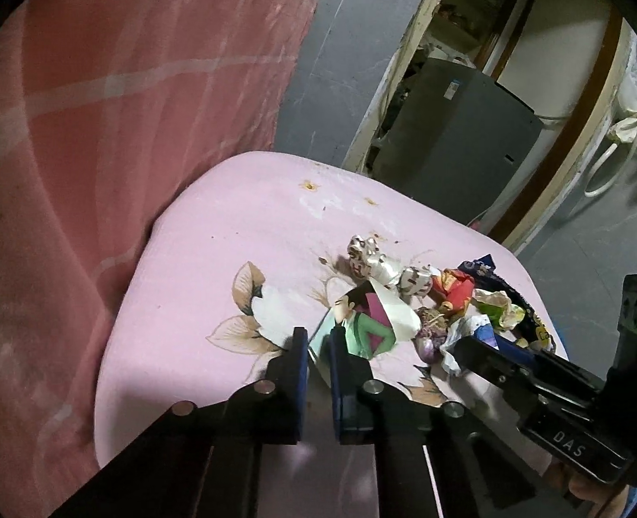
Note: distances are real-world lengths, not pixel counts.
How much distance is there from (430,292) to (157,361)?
198mm

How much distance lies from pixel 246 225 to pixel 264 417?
0.438 ft

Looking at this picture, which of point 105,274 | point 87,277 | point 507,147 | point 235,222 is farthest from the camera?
point 507,147

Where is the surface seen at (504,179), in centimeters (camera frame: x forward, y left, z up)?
(102.3, -90.9, 39.5)

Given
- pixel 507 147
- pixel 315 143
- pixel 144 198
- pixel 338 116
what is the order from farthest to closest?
1. pixel 507 147
2. pixel 315 143
3. pixel 338 116
4. pixel 144 198

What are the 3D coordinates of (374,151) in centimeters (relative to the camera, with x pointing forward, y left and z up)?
(151.5, -34.7, 66.1)

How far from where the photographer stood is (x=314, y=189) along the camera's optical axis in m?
0.23

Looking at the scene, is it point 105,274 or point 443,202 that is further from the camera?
point 443,202

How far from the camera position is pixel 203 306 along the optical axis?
0.13 meters

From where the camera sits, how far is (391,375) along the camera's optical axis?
0.13 meters

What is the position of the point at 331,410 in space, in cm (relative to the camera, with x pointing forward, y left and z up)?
(10.9, -0.6, -7.0)

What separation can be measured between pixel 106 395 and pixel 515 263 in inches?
18.46

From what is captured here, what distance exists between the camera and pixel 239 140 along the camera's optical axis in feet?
1.02

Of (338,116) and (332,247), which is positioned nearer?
(332,247)

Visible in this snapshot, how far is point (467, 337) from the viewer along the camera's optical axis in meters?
0.14

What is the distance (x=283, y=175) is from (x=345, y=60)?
456 mm

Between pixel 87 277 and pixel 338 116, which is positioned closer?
pixel 87 277

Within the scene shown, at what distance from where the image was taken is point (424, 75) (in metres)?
1.04

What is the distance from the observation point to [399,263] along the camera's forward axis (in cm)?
16.9

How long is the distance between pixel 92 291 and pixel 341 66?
0.62 m

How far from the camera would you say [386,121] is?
4.649 feet

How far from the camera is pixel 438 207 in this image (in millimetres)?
1162

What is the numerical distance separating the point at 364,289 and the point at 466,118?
106.7 cm
